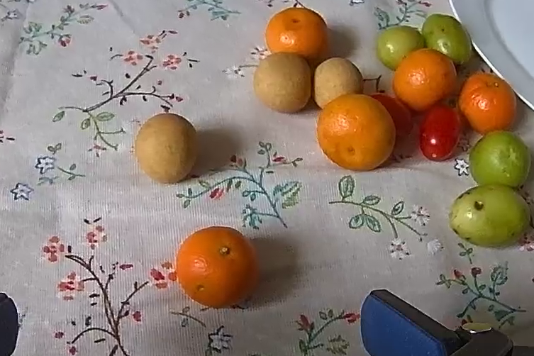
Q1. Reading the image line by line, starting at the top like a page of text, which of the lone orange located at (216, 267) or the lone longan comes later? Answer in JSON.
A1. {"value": "the lone orange"}

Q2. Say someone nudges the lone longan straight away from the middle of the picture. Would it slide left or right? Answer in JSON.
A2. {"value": "left"}

